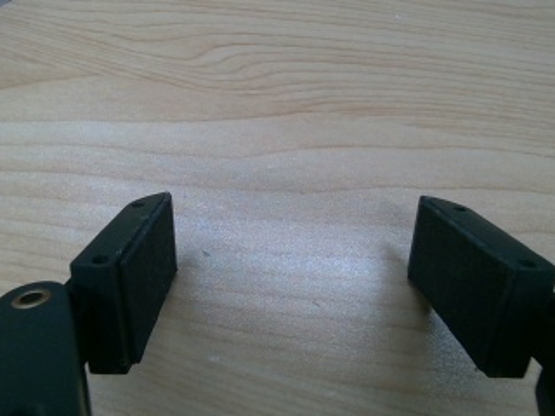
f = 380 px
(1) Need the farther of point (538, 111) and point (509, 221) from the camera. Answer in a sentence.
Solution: Point (538, 111) is deeper.
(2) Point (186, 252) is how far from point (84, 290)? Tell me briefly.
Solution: About 0.046m, straight-line.
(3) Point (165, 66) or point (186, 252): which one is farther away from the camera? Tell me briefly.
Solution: Looks like point (165, 66).
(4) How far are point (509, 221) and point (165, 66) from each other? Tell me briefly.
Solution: About 0.131m, straight-line.
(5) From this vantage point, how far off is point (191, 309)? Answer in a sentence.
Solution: I'd estimate 0.100m.
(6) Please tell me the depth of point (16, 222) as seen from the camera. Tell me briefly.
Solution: 0.109m, roughly.
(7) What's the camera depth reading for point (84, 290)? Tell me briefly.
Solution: About 0.062m from the camera.
